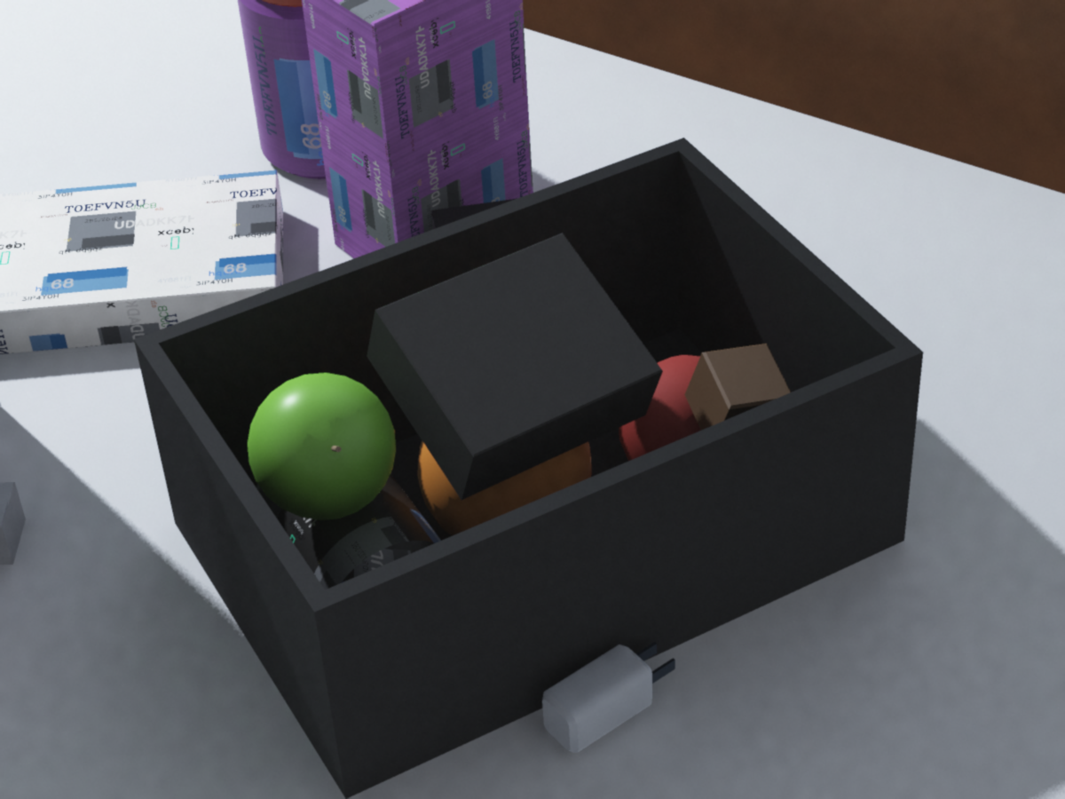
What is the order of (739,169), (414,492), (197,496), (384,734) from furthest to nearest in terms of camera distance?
(739,169) → (414,492) → (197,496) → (384,734)

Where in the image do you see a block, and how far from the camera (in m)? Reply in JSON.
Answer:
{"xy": [733, 383], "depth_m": 0.970}

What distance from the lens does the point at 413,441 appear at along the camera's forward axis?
108.5 centimetres

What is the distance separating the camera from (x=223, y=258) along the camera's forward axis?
1164 mm

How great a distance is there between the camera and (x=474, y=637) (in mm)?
899

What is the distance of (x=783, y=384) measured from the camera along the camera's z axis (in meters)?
0.975

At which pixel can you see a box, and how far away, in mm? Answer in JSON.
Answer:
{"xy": [512, 364], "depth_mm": 941}

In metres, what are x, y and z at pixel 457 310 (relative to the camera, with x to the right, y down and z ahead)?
(-0.034, -0.040, 0.952)

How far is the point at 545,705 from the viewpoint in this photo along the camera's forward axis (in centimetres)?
92.8

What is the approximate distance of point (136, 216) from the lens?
3.930 ft

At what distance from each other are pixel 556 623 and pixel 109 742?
0.692ft

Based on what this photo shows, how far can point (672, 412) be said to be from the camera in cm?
100.5

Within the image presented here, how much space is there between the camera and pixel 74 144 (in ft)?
4.294

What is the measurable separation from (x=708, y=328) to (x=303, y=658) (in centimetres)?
32.4

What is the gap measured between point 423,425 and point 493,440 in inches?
1.76

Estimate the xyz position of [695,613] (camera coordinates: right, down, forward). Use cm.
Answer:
(7.5, 9.8, 96.9)

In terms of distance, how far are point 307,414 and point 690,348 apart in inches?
11.30

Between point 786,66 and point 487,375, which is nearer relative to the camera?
point 487,375

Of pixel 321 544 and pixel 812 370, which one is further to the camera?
pixel 812 370
